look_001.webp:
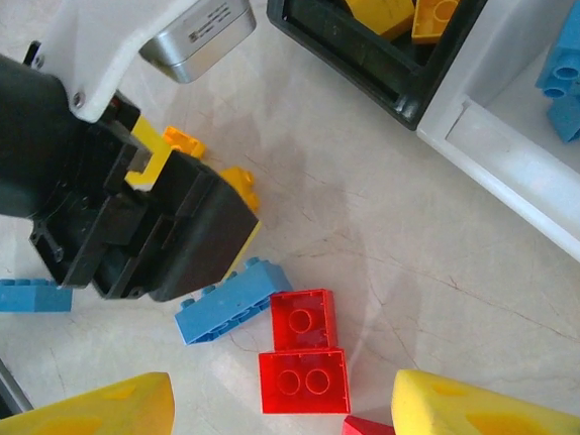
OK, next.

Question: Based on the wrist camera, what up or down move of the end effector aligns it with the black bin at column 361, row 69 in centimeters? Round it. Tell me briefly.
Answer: Go 6cm up.

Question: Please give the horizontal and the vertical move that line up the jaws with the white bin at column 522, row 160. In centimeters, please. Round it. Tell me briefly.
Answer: Slide 11cm right and 3cm up.

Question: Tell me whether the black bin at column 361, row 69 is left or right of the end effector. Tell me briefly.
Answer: Right for the black bin at column 361, row 69.

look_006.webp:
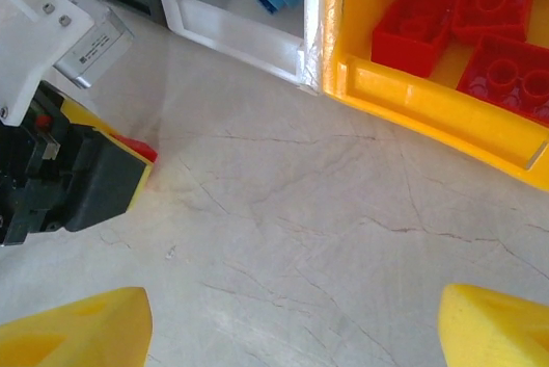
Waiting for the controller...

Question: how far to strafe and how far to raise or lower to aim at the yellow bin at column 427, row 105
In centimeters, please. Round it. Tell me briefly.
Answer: Move 6cm right and 1cm up.

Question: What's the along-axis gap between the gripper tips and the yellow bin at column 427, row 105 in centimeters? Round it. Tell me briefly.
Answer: The yellow bin at column 427, row 105: 11cm.

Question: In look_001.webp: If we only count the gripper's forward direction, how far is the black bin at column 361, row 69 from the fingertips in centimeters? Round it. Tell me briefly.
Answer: Approximately 16cm.

